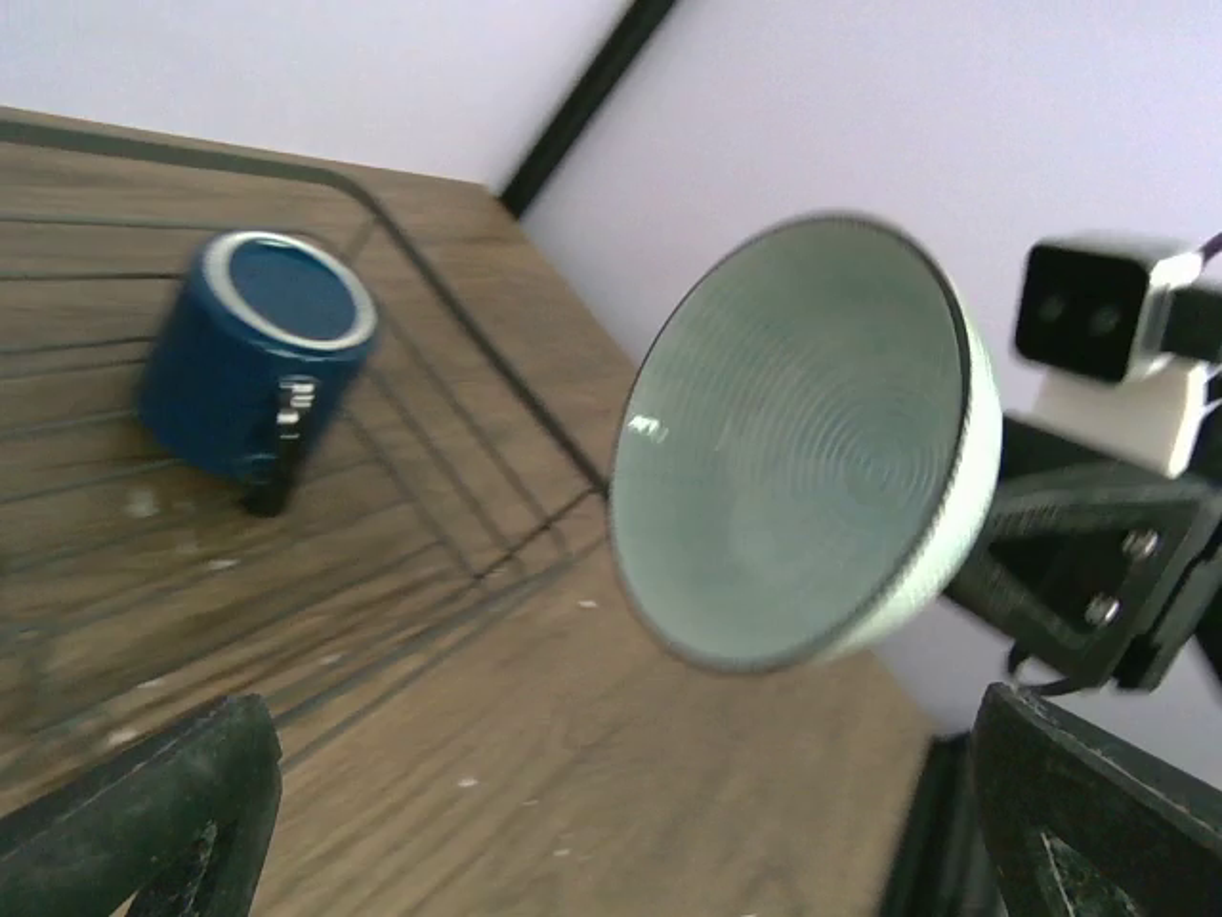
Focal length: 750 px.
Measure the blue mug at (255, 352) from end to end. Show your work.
True size ~ 11.5 cm
Endpoints: (193, 464), (314, 247)
Apparent size = sqrt((314 - 193)**2 + (464 - 247)**2) = 248 px
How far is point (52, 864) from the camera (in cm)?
6.0
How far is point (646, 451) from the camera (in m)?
0.23
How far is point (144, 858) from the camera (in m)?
0.07
